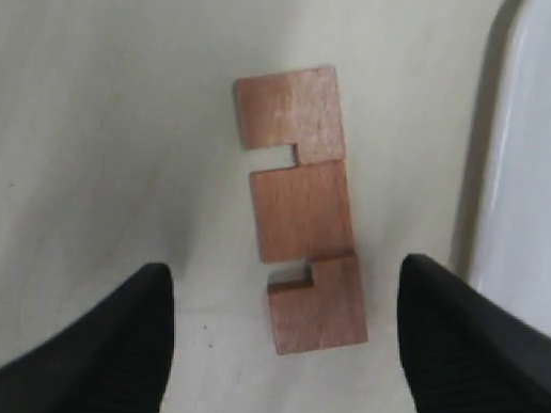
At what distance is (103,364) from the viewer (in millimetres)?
77

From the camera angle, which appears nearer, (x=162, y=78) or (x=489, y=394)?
(x=489, y=394)

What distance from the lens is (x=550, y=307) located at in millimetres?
157

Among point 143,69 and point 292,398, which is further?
point 292,398

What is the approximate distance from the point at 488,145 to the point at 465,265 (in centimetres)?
3.4

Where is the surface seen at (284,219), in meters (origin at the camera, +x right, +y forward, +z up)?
(0.002, 0.144, -0.003)

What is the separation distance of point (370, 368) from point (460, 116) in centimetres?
7.6

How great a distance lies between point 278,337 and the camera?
15.1cm

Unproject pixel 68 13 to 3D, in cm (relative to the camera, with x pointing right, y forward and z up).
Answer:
(-5.2, 13.0, 4.9)

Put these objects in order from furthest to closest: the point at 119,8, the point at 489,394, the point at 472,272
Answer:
the point at 472,272 → the point at 119,8 → the point at 489,394

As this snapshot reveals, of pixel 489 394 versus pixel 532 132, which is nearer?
pixel 489 394

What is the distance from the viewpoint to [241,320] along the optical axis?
151 millimetres

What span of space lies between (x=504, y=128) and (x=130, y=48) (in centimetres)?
10.0

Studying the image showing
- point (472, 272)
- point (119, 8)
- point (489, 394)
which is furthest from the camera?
point (472, 272)

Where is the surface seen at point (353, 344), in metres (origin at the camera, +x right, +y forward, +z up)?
(0.022, 0.153, -0.039)

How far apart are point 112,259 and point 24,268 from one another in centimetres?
2.3

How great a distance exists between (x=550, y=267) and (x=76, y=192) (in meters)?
0.13

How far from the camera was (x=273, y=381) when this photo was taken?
0.16 meters

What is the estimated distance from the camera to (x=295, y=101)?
138 mm

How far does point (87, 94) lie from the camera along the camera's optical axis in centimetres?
13.4

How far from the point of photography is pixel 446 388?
0.311ft

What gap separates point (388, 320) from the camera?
0.15m
